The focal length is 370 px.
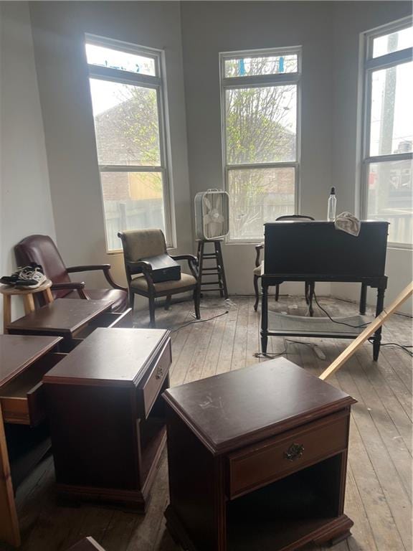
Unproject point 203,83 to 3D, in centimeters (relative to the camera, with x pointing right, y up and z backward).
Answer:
(-3, 214, -412)

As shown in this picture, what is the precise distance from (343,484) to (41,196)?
3077 millimetres

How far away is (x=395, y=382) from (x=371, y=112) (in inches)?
110

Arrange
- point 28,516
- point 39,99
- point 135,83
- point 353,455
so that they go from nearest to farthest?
point 28,516 < point 353,455 < point 39,99 < point 135,83

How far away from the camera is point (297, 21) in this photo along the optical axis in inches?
154

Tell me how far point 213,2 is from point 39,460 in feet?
14.6

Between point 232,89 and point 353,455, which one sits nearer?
point 353,455

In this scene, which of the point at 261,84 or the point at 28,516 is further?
the point at 261,84

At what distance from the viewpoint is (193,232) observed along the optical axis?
14.5 feet

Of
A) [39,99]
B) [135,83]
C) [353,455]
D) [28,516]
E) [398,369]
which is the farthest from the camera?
[135,83]

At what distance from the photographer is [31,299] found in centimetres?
233

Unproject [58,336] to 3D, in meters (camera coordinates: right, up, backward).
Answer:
(-0.75, -0.31, -1.85)

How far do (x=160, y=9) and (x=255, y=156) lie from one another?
5.91 ft

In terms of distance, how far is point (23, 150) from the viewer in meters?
2.96

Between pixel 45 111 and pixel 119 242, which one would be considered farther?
pixel 119 242

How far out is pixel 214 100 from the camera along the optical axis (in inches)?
163

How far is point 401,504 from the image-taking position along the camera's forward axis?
149cm

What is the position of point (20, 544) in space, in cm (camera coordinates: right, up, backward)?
(-68, -98, -135)

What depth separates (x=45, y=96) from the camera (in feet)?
10.7

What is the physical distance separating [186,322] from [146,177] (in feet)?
5.51

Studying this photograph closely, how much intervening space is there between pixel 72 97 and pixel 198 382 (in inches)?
123

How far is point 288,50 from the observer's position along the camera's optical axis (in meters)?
4.04

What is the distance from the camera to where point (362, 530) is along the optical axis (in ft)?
4.54
